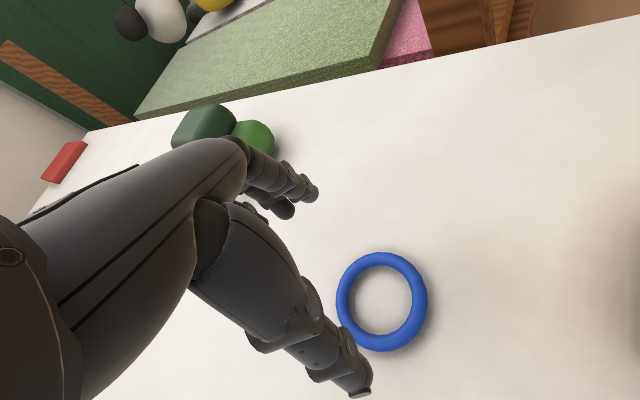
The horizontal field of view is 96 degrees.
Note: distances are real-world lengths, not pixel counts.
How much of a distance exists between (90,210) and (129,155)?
2.948ft

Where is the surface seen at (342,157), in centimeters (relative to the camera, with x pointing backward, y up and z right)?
(-34.8, 5.1, 2.7)

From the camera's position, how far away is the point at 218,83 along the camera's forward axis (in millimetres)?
1097

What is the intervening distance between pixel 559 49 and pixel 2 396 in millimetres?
378

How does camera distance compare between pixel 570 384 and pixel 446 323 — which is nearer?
pixel 570 384

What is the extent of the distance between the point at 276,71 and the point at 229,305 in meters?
0.901

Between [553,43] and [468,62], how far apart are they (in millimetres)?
71

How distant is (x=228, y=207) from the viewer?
9.0cm

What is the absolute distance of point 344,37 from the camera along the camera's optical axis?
0.754m

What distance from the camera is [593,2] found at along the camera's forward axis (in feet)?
3.663

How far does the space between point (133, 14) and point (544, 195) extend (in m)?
2.004

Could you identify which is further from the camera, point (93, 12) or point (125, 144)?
point (93, 12)

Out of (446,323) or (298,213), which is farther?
(298,213)

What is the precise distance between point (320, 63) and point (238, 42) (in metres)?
0.626

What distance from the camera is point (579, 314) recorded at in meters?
0.175

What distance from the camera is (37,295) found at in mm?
44

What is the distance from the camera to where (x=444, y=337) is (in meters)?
0.207

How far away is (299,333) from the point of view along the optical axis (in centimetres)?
10.0

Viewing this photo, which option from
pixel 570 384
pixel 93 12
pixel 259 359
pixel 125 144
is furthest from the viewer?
pixel 93 12

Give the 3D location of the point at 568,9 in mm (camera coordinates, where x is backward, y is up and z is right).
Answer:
(-1161, 767, 1000)

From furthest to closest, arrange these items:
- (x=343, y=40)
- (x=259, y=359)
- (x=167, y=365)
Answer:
1. (x=343, y=40)
2. (x=167, y=365)
3. (x=259, y=359)

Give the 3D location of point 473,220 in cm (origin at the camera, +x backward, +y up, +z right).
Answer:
(-23.3, -1.7, 12.4)

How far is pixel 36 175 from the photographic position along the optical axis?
164.0cm
